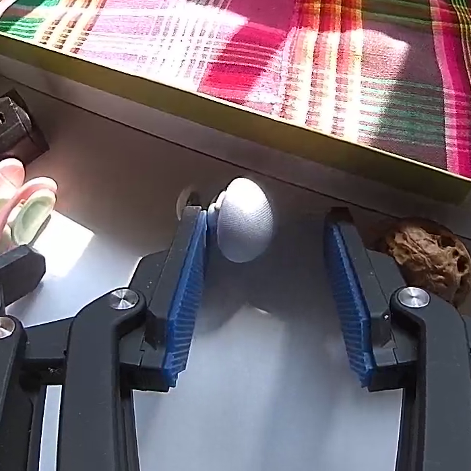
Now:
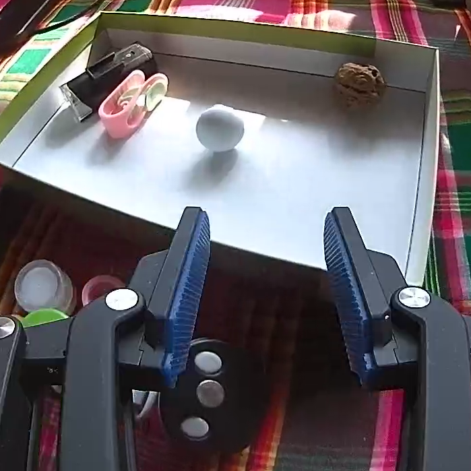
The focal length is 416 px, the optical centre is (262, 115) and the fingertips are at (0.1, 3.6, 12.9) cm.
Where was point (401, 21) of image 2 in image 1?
out of view
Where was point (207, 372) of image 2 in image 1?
out of view
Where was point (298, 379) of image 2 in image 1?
out of view
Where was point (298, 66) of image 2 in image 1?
[303, 179]
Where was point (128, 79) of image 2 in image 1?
out of view
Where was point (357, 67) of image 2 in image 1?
[435, 244]
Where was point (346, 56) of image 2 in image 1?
[404, 194]
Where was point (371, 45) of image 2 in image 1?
[458, 186]
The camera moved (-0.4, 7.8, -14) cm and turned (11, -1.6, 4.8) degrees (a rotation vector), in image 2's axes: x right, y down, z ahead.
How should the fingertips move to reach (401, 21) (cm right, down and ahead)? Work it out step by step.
Same point in image 1: out of view, so can't triangulate
Depth by eye ≈ 31.5 cm
Right of the camera ≈ 11.2 cm
Down from the camera ≈ -7.6 cm
From the fingertips = (right, down, depth) - fingertips = (11.2, -7.6, 31.5) - (0.1, 3.6, 12.9) = (11.1, -11.2, 18.6) cm
Between the fingers? no
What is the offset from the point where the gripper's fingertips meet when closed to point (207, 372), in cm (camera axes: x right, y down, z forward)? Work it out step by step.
Same point in image 1: out of view, so can't triangulate
Depth by eye ≈ 13.0 cm
Right of the camera ≈ -2.0 cm
Down from the camera ≈ 9.4 cm
From the fingertips = (right, down, depth) - fingertips = (-2.0, 9.4, 13.0) - (0.1, 3.6, 12.9) = (-2.1, 5.8, 0.1) cm
Between the fingers? no
